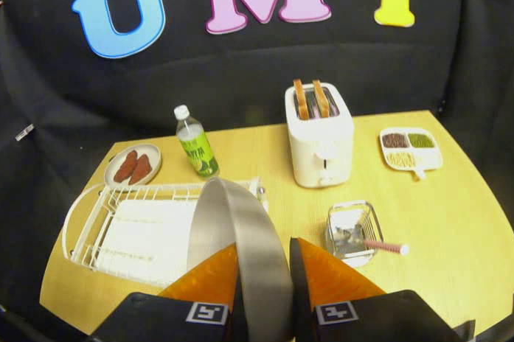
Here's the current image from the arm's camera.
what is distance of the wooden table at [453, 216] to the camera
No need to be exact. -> About 0.36 m.
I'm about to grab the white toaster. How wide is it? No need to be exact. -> About 0.12 m.
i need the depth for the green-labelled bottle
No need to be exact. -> About 0.48 m.
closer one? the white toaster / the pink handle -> The pink handle.
